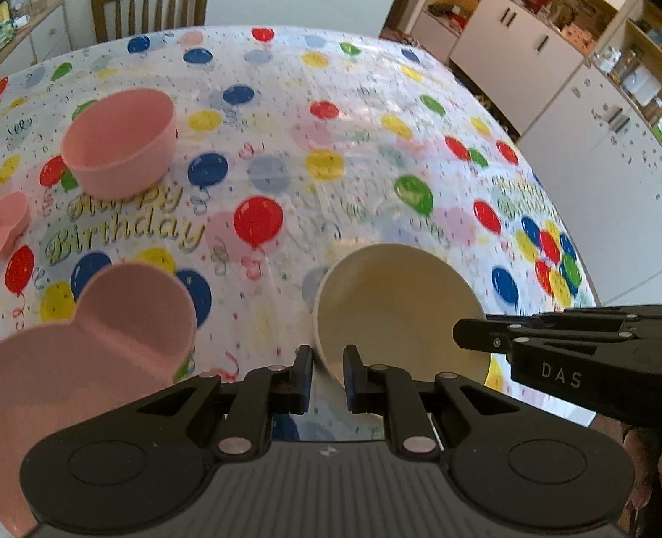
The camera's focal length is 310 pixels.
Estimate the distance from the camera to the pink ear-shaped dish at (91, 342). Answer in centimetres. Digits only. 13.8
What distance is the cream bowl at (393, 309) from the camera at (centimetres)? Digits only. 20.3
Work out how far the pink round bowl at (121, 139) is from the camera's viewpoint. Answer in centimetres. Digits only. 23.9
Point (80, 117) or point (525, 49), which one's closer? point (80, 117)
